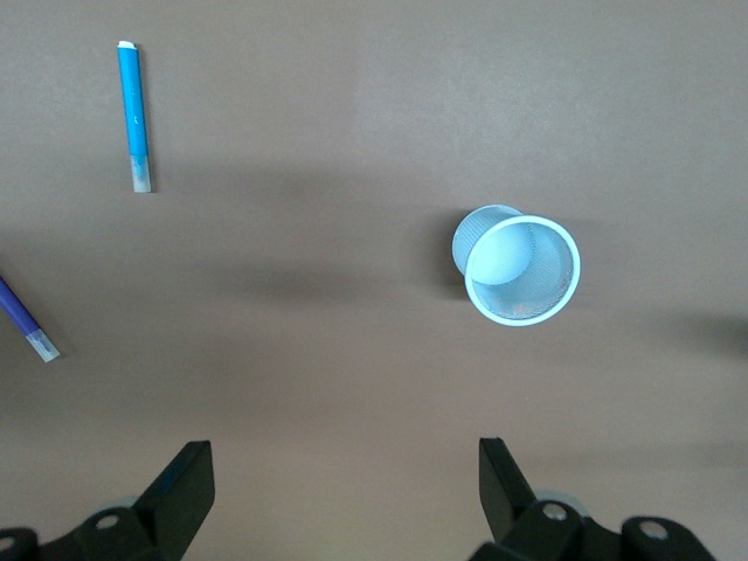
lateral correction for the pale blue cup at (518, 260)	right
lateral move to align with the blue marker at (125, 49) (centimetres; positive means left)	21
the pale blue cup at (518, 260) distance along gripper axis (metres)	0.29
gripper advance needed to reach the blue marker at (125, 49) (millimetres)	262
